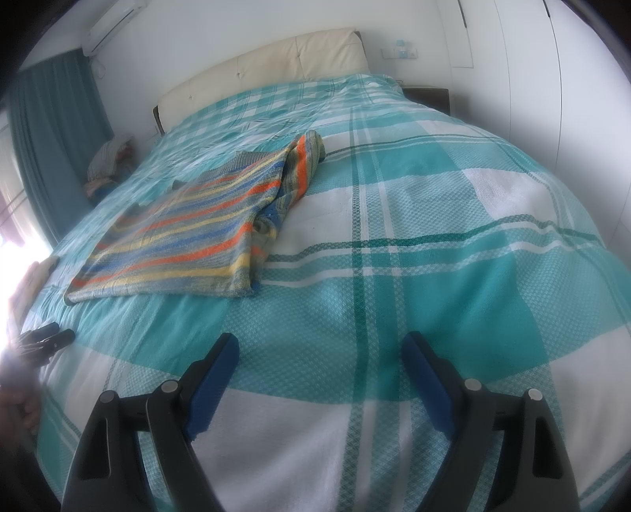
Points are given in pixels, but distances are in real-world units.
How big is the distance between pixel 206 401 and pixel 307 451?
1.61 inches

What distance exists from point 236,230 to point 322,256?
7.8 cm

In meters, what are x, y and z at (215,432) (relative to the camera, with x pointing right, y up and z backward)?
(-0.045, -0.070, -0.081)

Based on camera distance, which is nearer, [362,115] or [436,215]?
[436,215]

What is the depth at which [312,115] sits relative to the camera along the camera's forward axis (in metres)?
0.545

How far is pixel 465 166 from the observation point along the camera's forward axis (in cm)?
17.5

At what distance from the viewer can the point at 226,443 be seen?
7.7 centimetres

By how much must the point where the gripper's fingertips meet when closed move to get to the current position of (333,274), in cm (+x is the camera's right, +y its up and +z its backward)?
(0.6, 3.5, -0.6)

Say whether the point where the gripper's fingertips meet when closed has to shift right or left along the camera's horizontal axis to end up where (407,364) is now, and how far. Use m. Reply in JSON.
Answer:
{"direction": "right", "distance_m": 0.035}

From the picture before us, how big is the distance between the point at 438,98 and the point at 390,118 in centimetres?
123.0

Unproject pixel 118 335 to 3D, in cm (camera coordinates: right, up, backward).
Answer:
(-16.6, -5.3, -14.4)

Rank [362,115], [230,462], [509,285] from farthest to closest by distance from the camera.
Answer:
1. [362,115]
2. [509,285]
3. [230,462]

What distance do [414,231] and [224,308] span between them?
0.416ft

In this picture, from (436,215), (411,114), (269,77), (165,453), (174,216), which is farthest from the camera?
(269,77)

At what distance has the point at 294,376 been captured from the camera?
97 millimetres

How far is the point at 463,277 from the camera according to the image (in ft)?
0.374

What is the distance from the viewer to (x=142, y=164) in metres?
1.384

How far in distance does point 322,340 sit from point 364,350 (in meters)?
0.020

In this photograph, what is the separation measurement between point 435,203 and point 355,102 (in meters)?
0.686

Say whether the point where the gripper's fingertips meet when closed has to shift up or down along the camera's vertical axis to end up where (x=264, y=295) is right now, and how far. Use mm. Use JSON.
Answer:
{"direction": "up", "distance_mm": 23}

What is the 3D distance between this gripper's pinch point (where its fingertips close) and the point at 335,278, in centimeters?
3.4

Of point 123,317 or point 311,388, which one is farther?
point 123,317

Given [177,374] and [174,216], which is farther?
[174,216]

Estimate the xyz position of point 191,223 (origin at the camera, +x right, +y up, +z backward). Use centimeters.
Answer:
(-13.9, 5.2, -23.4)

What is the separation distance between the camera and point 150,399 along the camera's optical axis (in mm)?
56

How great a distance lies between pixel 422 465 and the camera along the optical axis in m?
0.060

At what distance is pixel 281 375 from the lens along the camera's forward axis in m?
0.098
